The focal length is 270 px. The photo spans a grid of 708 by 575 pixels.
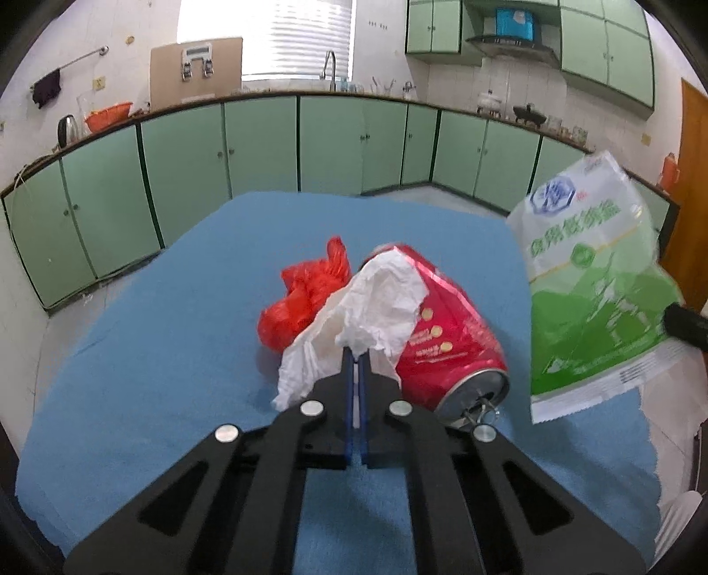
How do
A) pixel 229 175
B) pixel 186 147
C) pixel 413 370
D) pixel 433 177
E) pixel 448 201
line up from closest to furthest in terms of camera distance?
pixel 413 370
pixel 186 147
pixel 229 175
pixel 448 201
pixel 433 177

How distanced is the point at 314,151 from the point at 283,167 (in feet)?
0.74

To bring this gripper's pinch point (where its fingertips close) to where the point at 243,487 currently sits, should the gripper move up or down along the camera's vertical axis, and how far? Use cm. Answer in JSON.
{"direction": "down", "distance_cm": 1.9}

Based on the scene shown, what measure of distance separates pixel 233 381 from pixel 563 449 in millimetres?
244

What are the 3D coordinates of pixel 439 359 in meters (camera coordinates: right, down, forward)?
(0.048, 0.040, 0.148)

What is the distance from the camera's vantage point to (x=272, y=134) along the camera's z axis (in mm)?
1274

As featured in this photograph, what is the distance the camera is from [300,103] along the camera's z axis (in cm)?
126.0

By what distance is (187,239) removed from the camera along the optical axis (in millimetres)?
337

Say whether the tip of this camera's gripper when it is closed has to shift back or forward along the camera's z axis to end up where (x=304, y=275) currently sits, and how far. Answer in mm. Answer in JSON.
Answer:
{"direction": "forward", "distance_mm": 68}

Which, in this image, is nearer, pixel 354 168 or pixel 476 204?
pixel 354 168

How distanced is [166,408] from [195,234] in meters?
0.28

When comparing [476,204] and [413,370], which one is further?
[476,204]

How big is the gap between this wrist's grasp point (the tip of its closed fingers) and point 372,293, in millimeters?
37

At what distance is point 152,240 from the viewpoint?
1112 millimetres

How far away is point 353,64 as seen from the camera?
5.749ft

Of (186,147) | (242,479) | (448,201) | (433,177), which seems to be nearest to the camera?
(242,479)

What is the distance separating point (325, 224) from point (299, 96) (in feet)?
4.43

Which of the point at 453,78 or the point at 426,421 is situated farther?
the point at 453,78

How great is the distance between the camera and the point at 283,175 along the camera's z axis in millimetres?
1463

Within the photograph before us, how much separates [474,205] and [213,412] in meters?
2.34

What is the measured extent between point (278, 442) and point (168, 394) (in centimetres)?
15.2

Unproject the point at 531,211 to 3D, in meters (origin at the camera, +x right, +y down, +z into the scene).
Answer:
(0.130, -0.059, 0.167)

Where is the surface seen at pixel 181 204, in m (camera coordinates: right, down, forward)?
(-0.905, -0.442, 1.140)

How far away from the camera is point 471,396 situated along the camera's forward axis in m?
0.13

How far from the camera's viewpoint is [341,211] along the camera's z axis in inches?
16.31

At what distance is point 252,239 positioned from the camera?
1.106 ft

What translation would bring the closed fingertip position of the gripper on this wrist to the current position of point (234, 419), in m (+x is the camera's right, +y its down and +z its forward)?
(-0.079, 0.049, 0.018)
